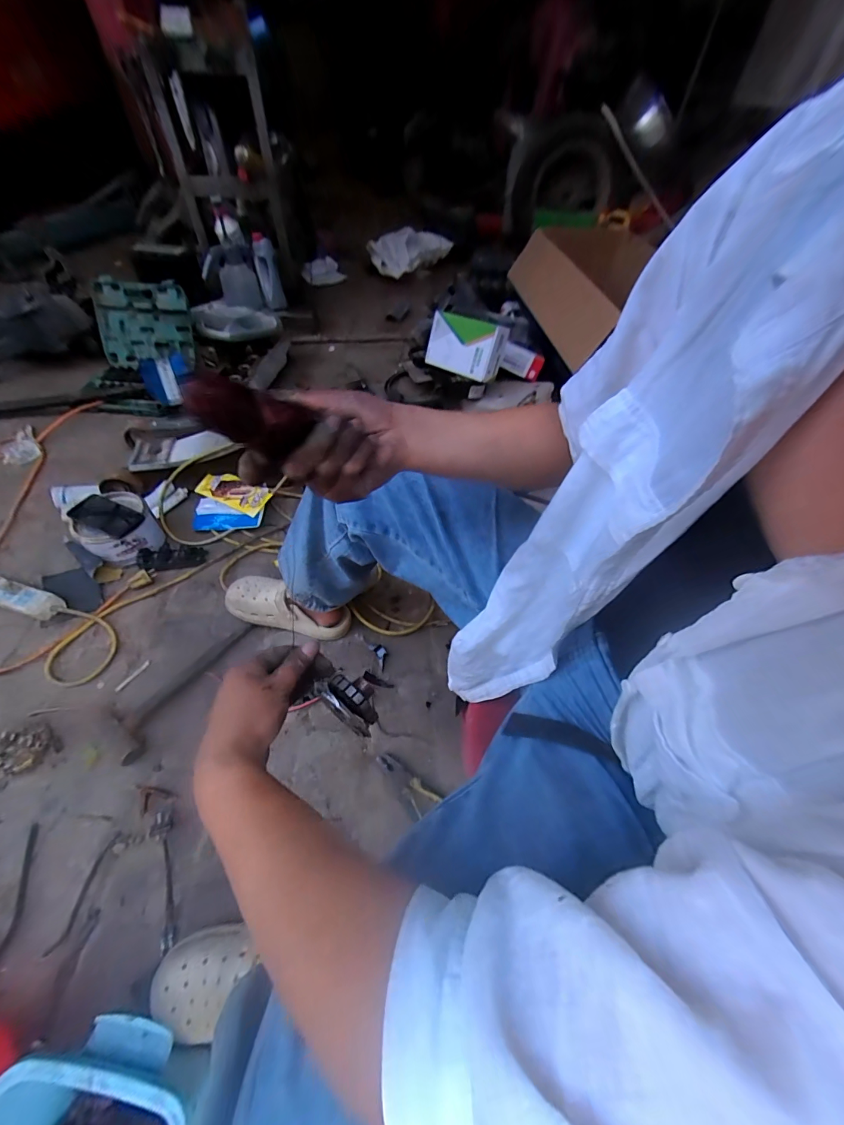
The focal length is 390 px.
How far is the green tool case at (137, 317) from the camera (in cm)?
137.7
